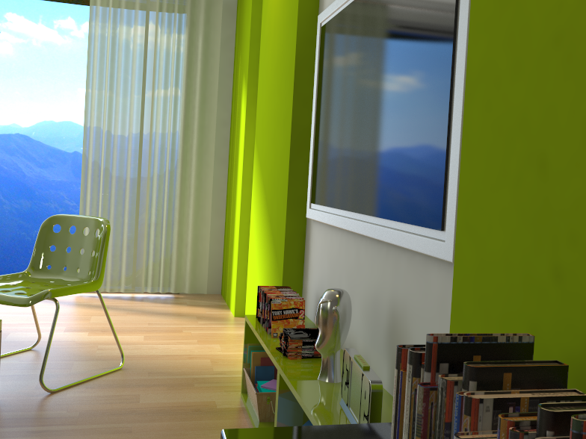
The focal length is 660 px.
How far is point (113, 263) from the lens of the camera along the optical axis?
533 cm

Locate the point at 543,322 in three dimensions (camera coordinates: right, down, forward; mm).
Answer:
(418, 173, 1094)

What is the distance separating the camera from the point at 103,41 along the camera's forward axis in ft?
17.1

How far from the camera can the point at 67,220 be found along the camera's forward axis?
11.7 ft

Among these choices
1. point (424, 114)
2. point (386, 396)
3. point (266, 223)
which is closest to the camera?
point (424, 114)

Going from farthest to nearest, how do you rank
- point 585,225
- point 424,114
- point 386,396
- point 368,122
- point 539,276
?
point 368,122 > point 386,396 > point 424,114 > point 539,276 > point 585,225

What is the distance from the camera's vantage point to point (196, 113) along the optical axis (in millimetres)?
5365

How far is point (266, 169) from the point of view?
12.4ft

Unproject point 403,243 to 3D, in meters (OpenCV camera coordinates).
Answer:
(0.32, 0.07, 1.89)

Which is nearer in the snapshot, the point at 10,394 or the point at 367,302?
the point at 367,302

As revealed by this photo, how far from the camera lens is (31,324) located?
4.29m

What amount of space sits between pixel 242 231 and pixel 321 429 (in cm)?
360

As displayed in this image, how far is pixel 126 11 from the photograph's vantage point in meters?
5.19

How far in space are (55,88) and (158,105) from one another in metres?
6.56

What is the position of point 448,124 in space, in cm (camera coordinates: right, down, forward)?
(39, -24, 164)

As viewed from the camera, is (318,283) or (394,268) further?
(318,283)

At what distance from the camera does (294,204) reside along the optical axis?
318cm

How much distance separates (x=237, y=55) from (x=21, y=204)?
7104mm

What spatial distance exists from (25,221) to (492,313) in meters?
11.0

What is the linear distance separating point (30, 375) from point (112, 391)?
48 centimetres

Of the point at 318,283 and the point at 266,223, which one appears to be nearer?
the point at 318,283

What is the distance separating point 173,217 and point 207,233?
0.30 m

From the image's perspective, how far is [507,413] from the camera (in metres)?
0.74
